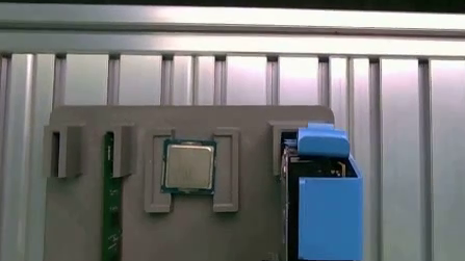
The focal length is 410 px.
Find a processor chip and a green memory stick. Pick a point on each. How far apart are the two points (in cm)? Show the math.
Processor chip: pixel (188, 158), depth ≈ 28.5 cm
Green memory stick: pixel (111, 194), depth ≈ 27.5 cm
Gap in the image plane ≈ 5.5 cm
Depth gap = 28.5 - 27.5 = 1.0 cm
Straight-line distance = √(gap in the image plane² + depth gap²) = √(5.5² + 1.0²) = 5.6 cm
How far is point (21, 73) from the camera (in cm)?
30.0
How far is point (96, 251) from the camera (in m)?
0.29
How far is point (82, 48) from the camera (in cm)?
30.5
